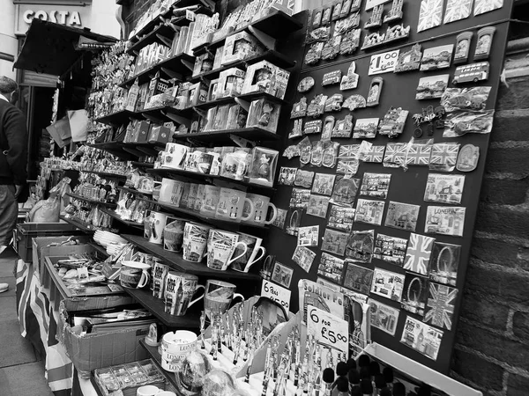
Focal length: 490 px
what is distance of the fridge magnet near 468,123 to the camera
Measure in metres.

~0.985 m.

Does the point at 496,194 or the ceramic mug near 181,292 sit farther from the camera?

The ceramic mug near 181,292.

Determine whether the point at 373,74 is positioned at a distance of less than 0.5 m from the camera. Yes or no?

No.

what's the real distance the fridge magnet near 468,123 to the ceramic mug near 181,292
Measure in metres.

~0.866 m.

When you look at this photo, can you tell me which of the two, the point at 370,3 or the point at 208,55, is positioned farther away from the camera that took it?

The point at 208,55.

